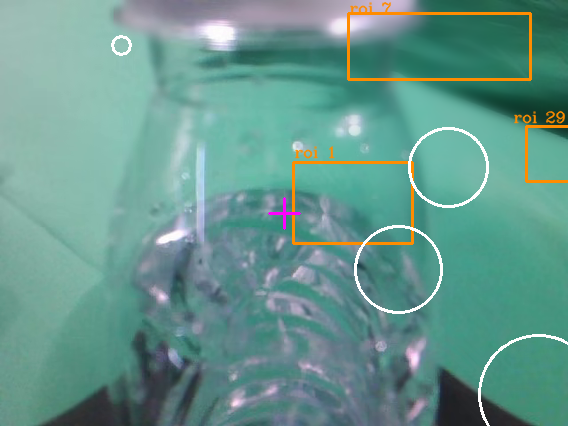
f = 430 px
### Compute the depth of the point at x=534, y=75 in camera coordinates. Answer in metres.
0.415 m

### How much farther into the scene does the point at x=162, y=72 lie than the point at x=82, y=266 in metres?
0.153 m

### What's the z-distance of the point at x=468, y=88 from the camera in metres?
0.452 m

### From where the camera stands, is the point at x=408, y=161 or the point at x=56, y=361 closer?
the point at x=56, y=361

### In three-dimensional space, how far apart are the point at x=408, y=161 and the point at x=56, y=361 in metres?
0.278 m

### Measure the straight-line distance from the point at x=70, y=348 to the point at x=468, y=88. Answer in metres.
0.421 m

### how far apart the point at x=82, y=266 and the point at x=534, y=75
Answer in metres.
0.417 m

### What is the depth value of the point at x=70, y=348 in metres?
0.222 m

